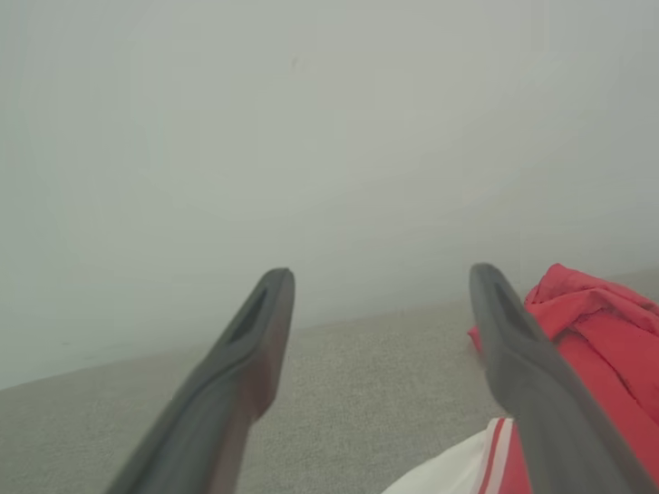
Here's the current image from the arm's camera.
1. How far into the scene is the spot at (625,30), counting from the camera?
Its depth is about 52.2 centimeters.
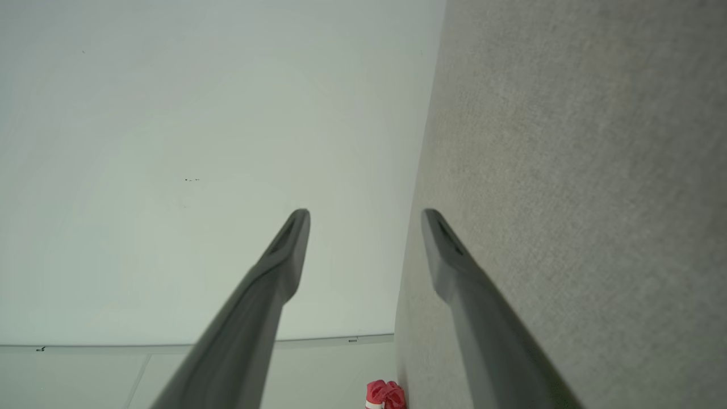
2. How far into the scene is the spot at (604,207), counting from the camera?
Its depth is about 12.7 centimeters.
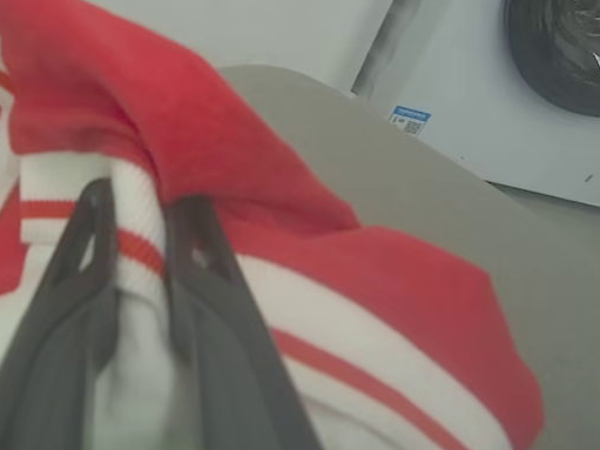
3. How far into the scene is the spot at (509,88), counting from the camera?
Its depth is about 99.0 centimeters.
